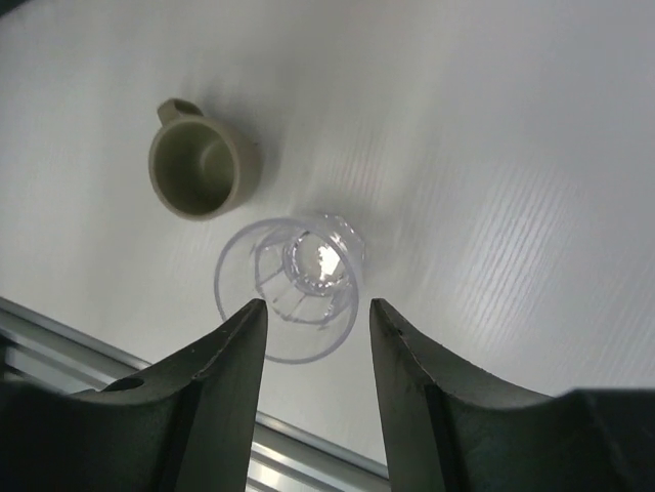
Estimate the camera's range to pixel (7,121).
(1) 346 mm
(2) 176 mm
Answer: 1
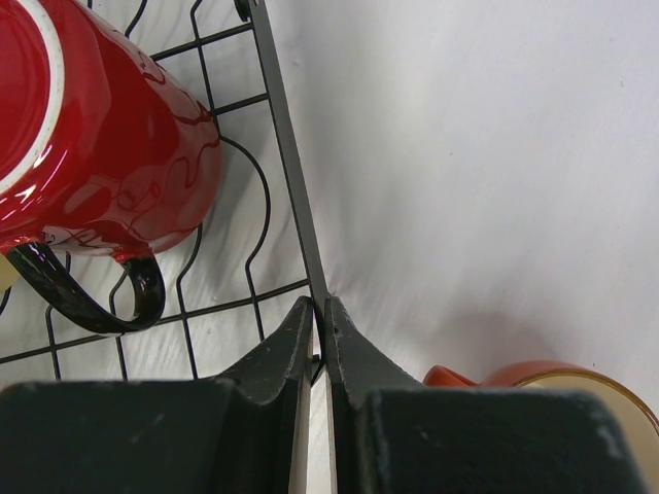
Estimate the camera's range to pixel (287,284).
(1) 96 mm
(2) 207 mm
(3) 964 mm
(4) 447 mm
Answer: 2
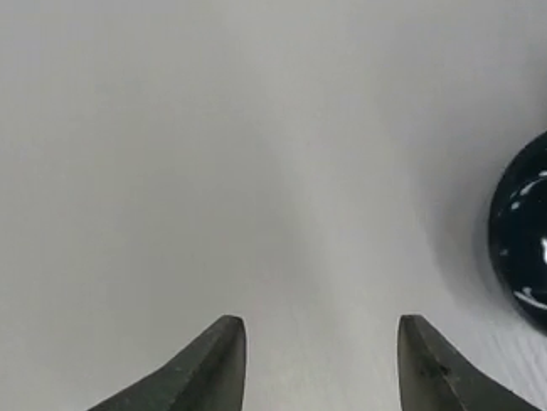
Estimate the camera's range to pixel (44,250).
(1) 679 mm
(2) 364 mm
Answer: 2
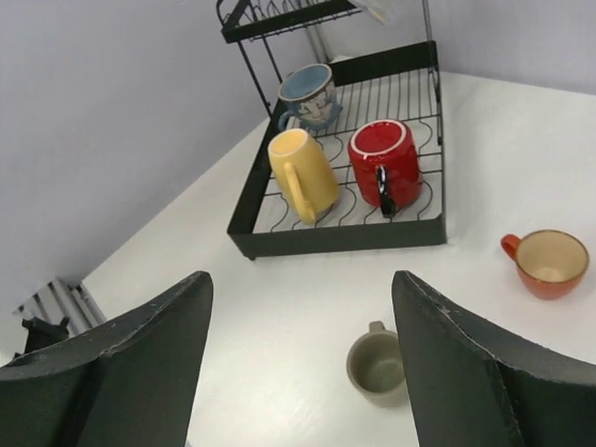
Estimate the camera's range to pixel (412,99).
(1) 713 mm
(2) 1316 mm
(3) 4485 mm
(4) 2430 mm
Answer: 1
